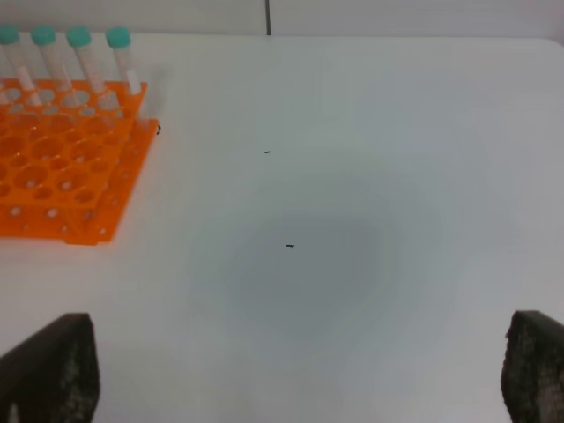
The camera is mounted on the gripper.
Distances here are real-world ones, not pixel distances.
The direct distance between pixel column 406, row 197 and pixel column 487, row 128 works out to 13 cm.
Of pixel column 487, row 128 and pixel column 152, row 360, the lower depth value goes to pixel column 152, row 360.
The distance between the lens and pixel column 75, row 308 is 44 cm.
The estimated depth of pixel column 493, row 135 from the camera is 54 cm.
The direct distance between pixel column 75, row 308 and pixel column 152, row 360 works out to 8 cm.
